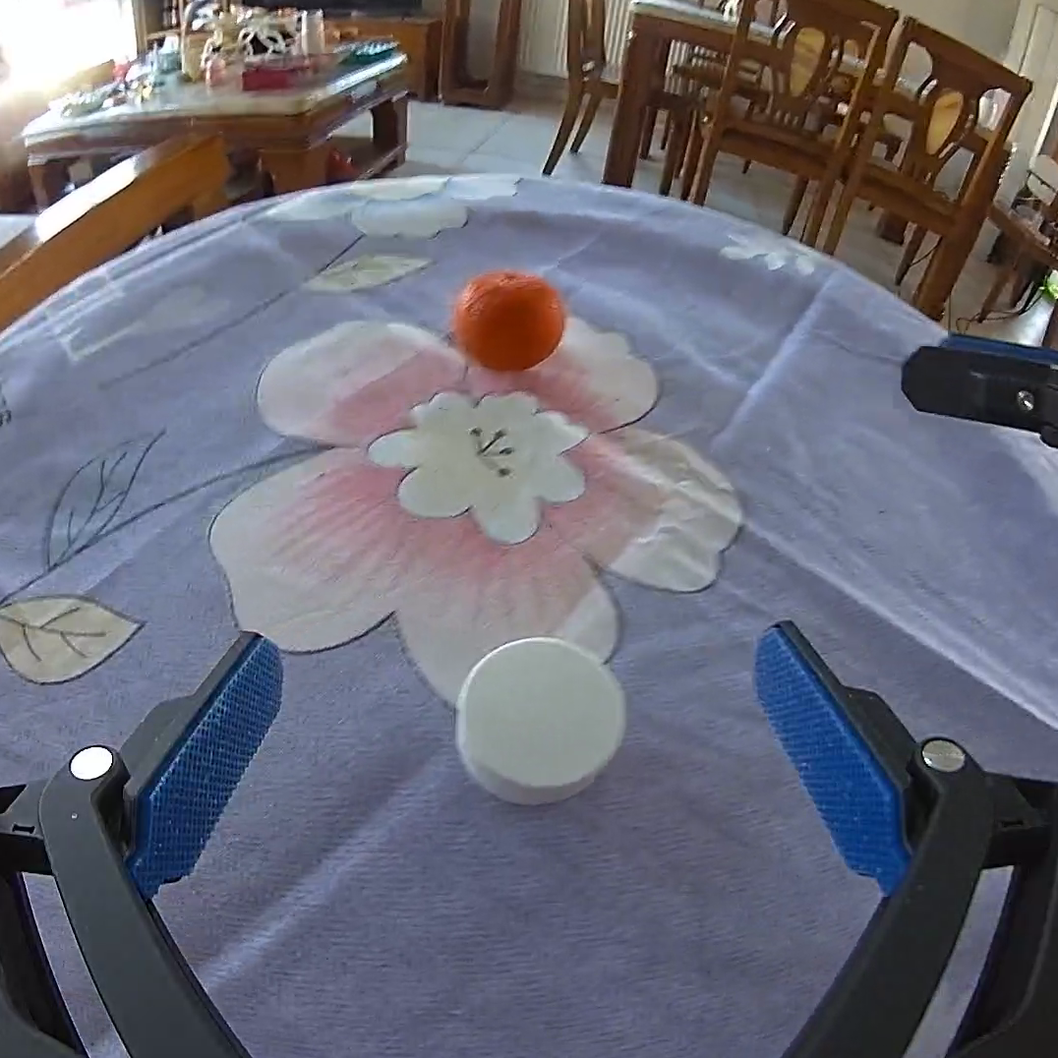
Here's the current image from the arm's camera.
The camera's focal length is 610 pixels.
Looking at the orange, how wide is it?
3.7 centimeters
